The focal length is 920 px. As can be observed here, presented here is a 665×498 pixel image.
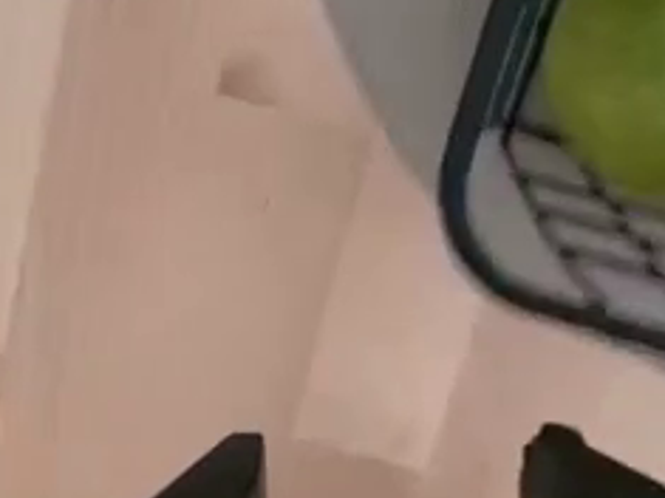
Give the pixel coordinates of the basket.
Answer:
[493, 123]

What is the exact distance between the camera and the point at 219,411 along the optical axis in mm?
297

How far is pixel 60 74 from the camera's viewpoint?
0.27 meters

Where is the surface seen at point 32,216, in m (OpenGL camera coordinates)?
(-0.092, 0.010, -0.279)

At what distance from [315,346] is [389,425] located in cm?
3.7

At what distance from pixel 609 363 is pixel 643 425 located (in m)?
0.03

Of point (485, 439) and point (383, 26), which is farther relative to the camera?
point (485, 439)

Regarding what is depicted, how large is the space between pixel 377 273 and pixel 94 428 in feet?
0.35

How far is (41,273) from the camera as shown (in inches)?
11.14

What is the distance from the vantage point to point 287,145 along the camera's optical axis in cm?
27.7

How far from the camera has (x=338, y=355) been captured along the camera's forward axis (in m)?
0.29

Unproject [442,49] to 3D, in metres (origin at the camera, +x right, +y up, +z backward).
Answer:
(0.032, 0.058, -0.272)

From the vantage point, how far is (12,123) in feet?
0.90

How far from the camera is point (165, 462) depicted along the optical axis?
0.984 feet

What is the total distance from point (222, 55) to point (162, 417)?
117mm

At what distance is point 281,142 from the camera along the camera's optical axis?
0.28m

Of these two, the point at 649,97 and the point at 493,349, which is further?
the point at 493,349

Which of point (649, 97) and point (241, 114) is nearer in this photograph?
point (649, 97)
